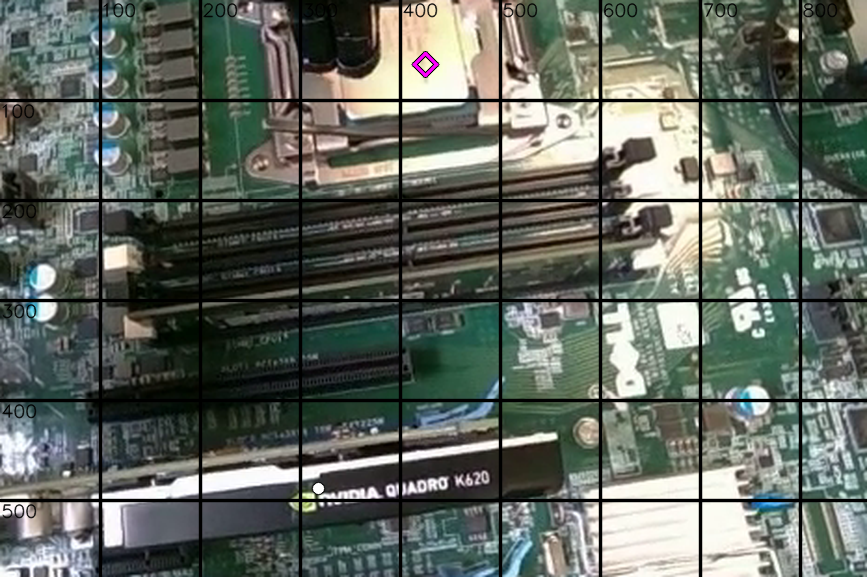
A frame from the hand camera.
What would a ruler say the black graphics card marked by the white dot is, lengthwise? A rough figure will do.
0.09 m
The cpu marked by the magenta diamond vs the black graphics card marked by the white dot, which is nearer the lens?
the black graphics card
